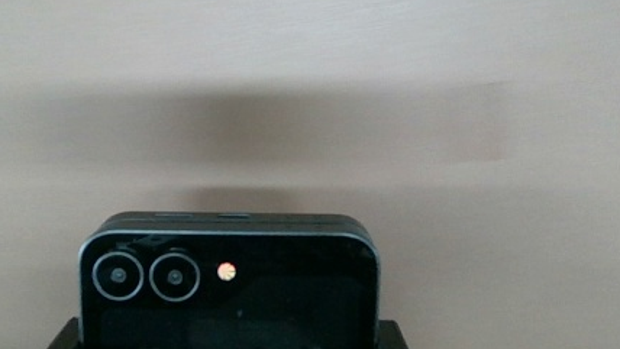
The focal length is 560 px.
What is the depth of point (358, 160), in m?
0.21
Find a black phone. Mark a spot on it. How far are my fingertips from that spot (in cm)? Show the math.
Where the fingertips would meet: pixel (232, 341), depth ≈ 16.4 cm
Black phone: pixel (229, 322), depth ≈ 13.0 cm
Ahead = object depth - fingertip depth = 13.0 - 16.4 = -3.4 cm
Right of the fingertips ≈ 0.1 cm
Down from the fingertips ≈ -1.7 cm
Straight-line distance = sqrt(ahead^2 + right^2 + down^2) = sqrt((-3.4)^2 + 0.1^2 + (-1.7)^2) = 3.8 cm
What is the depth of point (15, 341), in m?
0.22
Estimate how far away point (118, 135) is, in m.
0.21
